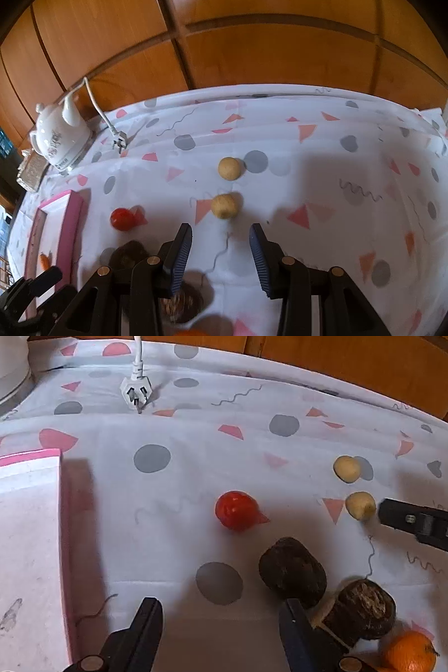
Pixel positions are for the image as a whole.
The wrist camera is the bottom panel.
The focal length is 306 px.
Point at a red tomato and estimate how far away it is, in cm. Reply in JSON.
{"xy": [236, 510], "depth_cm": 20.3}
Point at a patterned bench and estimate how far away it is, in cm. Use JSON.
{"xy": [173, 417], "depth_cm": 26.8}
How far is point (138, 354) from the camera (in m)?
0.258
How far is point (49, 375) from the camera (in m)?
0.320
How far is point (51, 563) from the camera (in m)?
0.171
